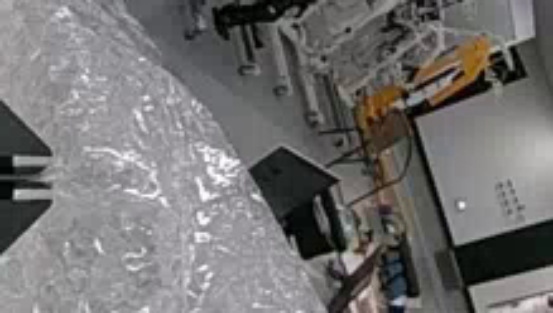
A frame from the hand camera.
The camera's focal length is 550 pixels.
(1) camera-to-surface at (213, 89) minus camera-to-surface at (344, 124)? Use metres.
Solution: -2.44 metres
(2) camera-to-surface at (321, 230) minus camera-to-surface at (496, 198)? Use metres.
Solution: -6.27 metres
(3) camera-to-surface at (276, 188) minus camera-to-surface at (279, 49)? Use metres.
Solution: -3.07 metres
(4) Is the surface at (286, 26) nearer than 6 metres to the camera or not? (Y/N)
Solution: Y
